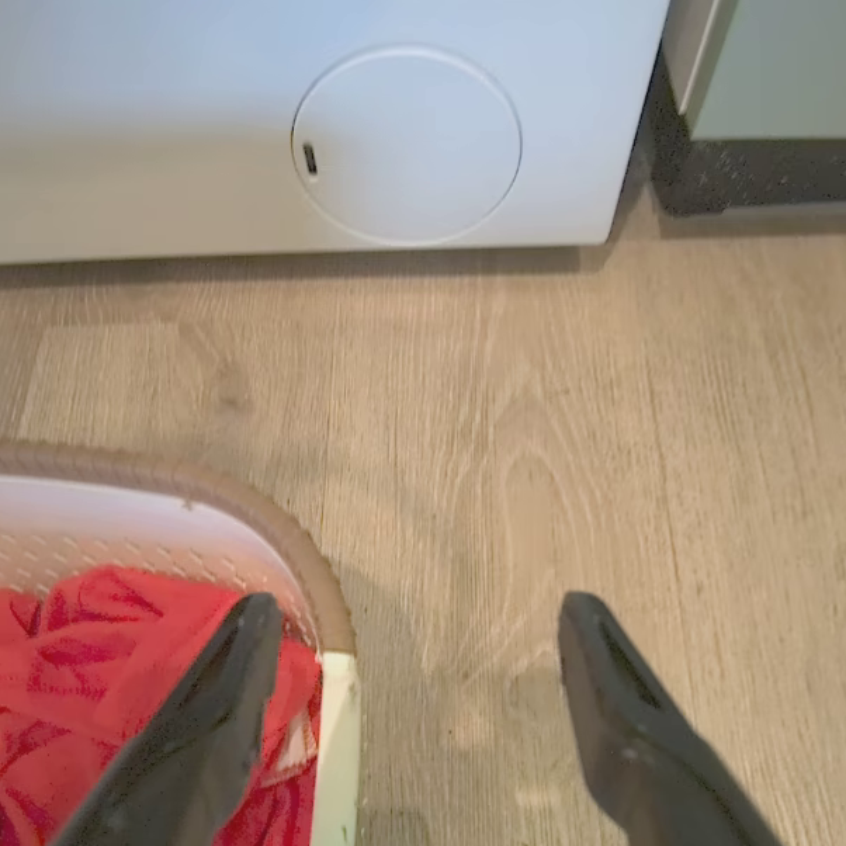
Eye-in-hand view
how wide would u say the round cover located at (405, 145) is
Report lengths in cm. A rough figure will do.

11 cm

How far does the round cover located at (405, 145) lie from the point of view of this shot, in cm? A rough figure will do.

33 cm

